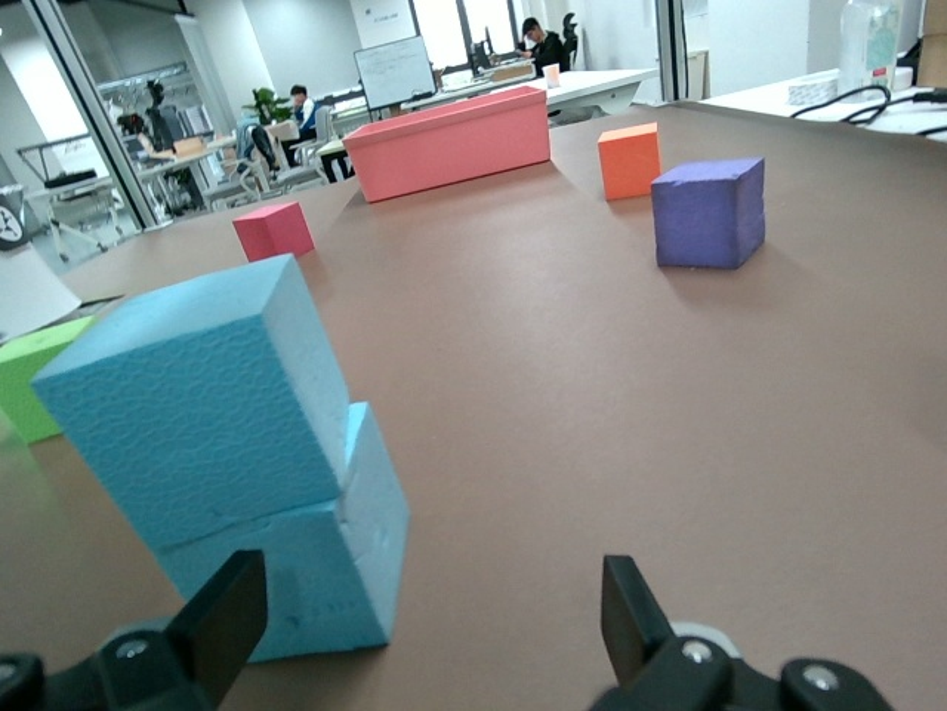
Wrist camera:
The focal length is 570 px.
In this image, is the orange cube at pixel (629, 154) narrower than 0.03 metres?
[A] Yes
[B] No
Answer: B
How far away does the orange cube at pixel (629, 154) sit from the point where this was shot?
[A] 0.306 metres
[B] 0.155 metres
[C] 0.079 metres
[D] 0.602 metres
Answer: D
